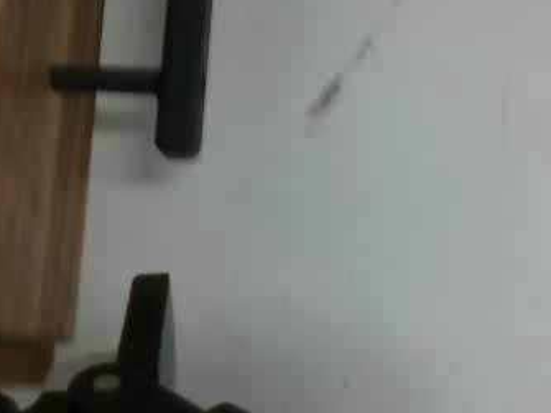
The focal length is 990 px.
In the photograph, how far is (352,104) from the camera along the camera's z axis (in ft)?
1.307

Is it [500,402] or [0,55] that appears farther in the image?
[500,402]

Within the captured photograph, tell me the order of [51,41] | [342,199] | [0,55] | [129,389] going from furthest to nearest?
[342,199]
[51,41]
[0,55]
[129,389]

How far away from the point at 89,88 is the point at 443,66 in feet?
0.464

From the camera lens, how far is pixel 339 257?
0.388 meters

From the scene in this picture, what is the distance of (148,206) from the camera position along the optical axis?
0.401 metres

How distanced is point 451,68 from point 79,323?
17.9 centimetres

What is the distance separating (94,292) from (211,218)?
55 millimetres

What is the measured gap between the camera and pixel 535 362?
373 mm

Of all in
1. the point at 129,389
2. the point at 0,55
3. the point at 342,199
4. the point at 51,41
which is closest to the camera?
the point at 129,389

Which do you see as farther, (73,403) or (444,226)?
(444,226)

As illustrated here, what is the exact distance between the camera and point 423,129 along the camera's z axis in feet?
1.290

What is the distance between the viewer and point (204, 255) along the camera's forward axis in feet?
1.295

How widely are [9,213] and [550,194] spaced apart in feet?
0.656

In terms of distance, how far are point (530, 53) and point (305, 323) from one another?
0.137 meters

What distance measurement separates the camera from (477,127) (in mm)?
391

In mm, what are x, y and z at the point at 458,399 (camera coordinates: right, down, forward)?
(67, 71, 374)

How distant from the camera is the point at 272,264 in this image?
15.39 inches

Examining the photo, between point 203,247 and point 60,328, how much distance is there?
0.209 ft

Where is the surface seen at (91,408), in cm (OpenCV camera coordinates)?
(-2.4, 2.6, 12.8)

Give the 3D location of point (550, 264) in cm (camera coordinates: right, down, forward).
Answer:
(10.2, 2.1, 37.8)

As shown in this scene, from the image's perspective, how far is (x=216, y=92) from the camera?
40.6 cm
